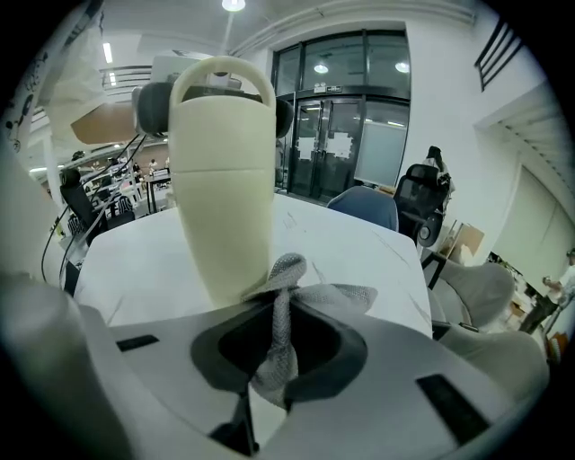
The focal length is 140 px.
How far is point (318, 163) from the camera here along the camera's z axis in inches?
119.05

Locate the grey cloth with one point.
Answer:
(281, 305)

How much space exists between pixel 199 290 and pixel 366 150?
10.722 feet

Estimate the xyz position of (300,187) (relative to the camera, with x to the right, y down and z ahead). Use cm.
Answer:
(43.8, -126.7, 363.4)

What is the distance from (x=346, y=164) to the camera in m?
2.628

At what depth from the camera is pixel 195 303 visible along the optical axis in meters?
0.143

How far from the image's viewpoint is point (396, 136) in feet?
5.834

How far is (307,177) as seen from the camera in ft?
11.070

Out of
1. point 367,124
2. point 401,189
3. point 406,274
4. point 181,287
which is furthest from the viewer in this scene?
point 367,124

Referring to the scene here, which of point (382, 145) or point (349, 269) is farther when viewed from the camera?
point (382, 145)

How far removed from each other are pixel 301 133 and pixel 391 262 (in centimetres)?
376.0

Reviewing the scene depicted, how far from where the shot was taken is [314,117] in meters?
2.586

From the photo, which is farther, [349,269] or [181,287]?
[349,269]

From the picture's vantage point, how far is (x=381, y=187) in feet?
6.544

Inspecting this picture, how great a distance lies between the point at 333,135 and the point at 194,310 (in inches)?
137.54

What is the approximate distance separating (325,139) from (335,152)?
386 mm

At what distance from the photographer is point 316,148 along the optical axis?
289.0 cm

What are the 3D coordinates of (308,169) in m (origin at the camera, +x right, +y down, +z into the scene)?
(0.612, -1.633, 3.257)
